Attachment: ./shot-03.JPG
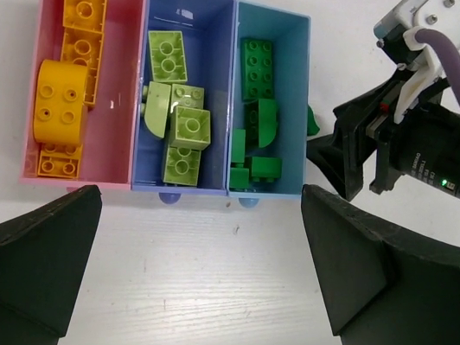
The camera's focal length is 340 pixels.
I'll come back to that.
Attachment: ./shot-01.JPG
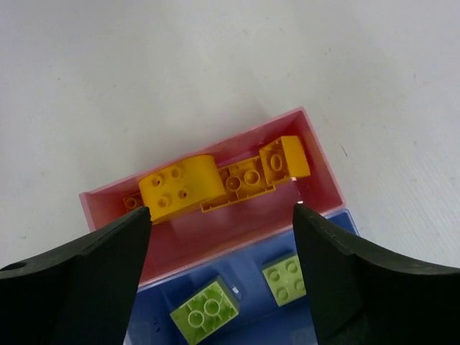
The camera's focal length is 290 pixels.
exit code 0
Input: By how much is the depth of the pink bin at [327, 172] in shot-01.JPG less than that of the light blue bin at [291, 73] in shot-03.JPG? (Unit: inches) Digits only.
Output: 5.4
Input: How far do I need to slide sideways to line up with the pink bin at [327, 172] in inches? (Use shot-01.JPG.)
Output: right: 2.7
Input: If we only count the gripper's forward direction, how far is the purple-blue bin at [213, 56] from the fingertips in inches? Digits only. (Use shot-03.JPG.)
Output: 7.3
